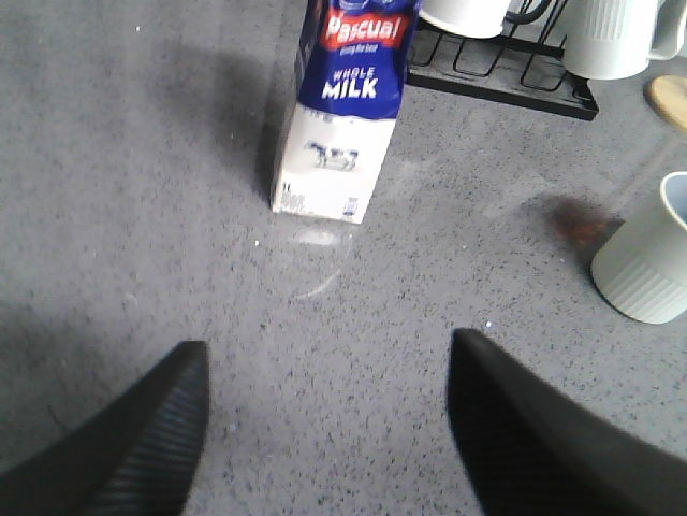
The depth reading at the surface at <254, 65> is 53.7 cm.
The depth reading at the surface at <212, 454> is 29.6 cm.
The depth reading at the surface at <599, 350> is 40.3 cm.
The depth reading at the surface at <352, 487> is 30.2 cm.
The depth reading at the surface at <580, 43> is 54.2 cm.
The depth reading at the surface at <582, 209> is 50.9 cm.
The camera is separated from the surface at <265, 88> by 51.6 cm.
